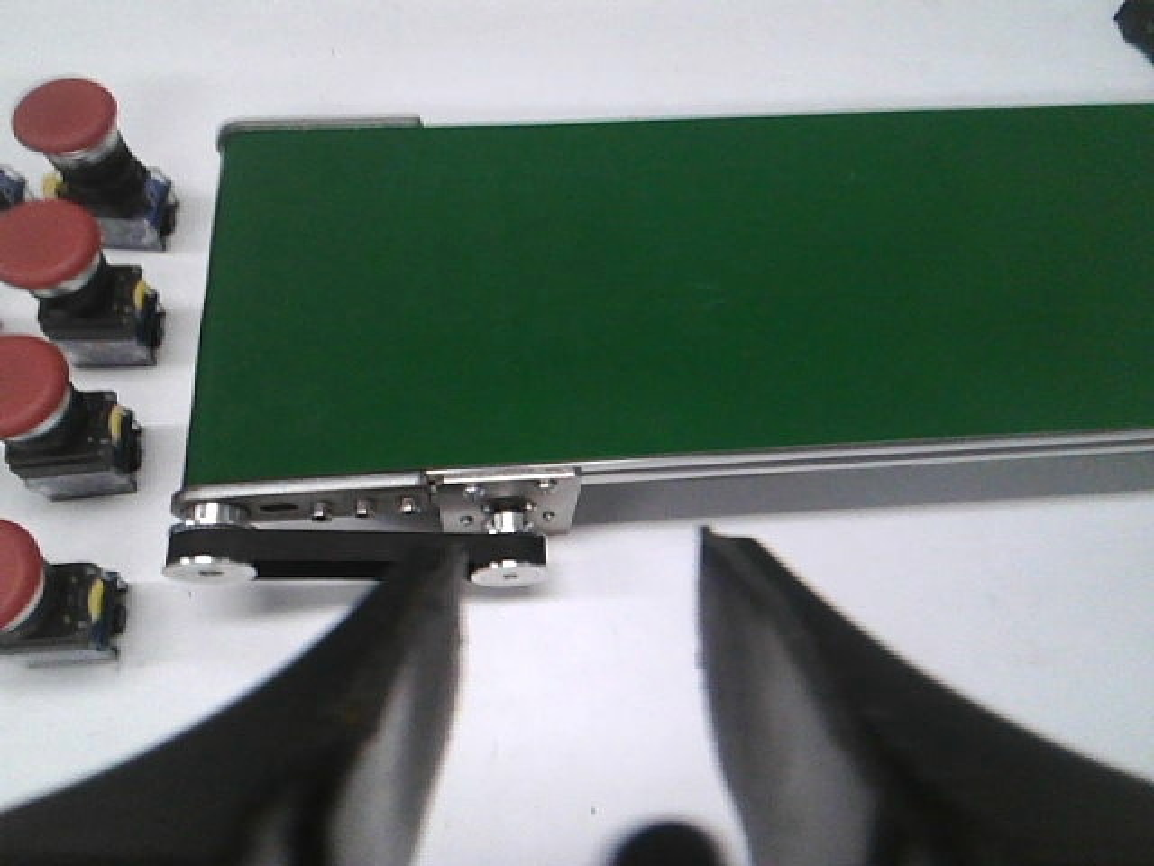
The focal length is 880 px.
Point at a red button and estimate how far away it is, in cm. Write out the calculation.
Pixel: (65, 116)
Opposite edges: (13, 116), (114, 116)
Size in pixels = 114 - 13 = 101 px
True size ≈ 3.7 cm
Depth = focal length × true size / size in pixels = 880 × 3.7 / 101 = 32.2 cm
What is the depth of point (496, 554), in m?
0.304
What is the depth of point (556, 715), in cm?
32.6
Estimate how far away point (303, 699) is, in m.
0.079
